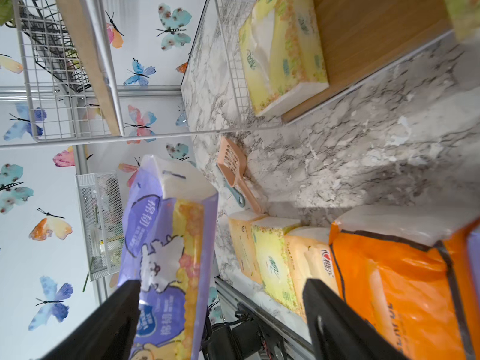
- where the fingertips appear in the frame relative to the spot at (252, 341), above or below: above
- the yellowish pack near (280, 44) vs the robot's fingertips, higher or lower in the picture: higher
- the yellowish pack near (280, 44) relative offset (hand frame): 68 millimeters to the right, then 113 millimeters up, then 201 millimeters forward
